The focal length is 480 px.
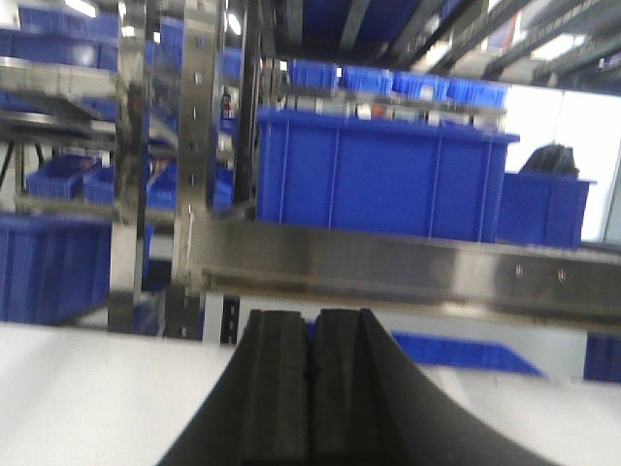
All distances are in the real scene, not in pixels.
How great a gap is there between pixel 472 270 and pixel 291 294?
0.792 feet

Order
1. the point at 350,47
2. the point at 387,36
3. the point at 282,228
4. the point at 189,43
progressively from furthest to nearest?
the point at 350,47
the point at 387,36
the point at 189,43
the point at 282,228

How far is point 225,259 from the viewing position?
2.063ft

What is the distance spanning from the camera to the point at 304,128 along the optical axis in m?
0.632

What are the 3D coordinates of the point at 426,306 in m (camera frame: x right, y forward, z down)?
(0.157, 0.646, 0.120)

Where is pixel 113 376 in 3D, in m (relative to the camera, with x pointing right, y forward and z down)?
(-0.227, 0.560, 0.184)

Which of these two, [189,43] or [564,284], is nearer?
[564,284]

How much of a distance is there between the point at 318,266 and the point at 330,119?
0.193 m

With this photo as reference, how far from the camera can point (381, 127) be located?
0.625 m

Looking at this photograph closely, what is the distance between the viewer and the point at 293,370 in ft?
0.285

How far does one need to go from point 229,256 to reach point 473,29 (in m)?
0.939

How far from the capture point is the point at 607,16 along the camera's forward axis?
100.3 cm

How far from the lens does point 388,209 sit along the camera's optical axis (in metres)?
0.643

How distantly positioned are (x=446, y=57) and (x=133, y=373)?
126.3 centimetres

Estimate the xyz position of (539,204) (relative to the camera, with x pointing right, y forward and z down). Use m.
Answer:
(0.462, 0.967, -0.026)

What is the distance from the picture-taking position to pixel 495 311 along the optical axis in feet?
2.132

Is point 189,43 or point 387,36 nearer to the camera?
point 189,43

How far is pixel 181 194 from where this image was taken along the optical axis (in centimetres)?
73.3

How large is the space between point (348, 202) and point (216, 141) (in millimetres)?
236

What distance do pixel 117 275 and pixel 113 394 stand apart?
0.252 meters

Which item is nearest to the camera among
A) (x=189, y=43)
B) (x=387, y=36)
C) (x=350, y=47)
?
(x=189, y=43)

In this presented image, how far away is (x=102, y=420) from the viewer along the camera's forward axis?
0.483m

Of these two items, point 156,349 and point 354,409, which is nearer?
point 354,409
